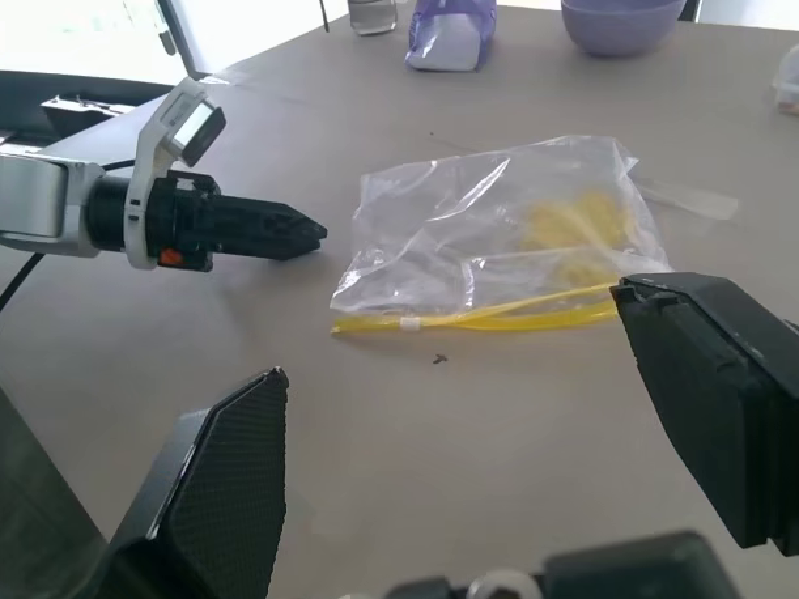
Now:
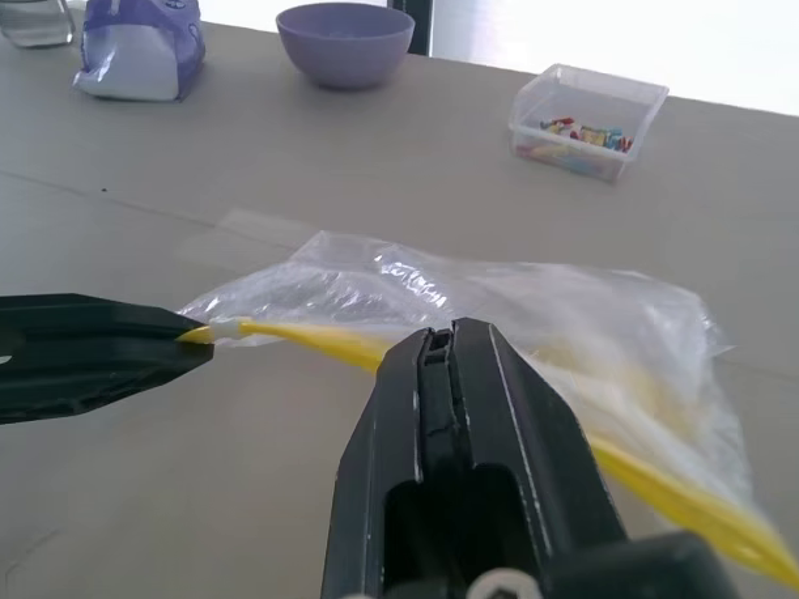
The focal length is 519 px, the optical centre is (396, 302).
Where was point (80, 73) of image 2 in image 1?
[410, 52]
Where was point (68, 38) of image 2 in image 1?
[392, 26]
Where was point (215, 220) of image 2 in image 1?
hidden
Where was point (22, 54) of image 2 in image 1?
[361, 40]
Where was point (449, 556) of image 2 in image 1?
on the gripper
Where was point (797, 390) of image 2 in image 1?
out of view
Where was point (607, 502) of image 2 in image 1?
on the gripper
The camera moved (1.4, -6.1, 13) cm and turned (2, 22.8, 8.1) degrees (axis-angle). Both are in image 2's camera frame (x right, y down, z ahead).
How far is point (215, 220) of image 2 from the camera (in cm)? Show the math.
Match in image 1: hidden, so can't triangulate
Depth by eye ≈ 33.4 cm
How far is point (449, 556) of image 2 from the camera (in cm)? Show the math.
Match in image 1: it moves with the camera, so can't triangulate
Depth by eye ≈ 6.2 cm
